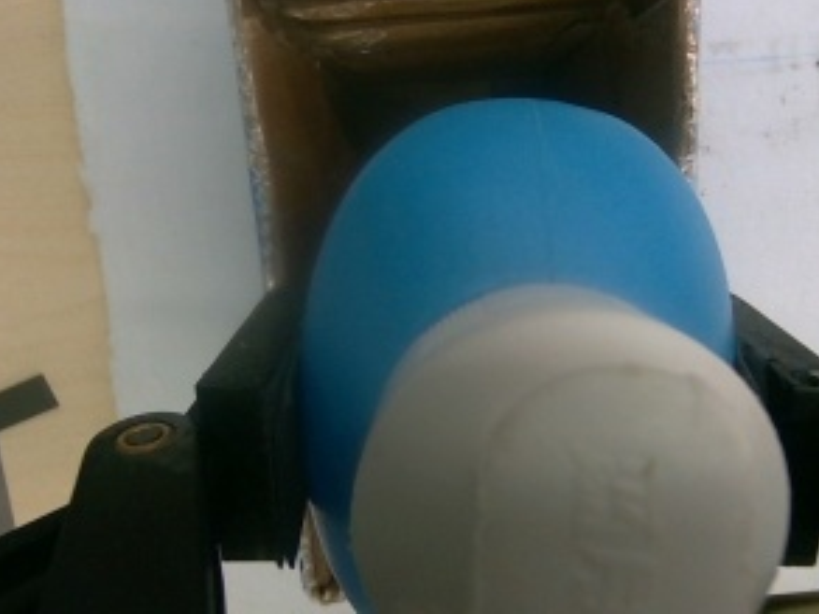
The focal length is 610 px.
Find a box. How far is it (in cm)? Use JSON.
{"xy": [388, 32], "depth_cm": 19.2}
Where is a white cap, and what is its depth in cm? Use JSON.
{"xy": [573, 489], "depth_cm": 5.3}
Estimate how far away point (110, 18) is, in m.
0.300
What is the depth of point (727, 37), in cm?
30.0
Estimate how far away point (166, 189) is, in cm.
31.2
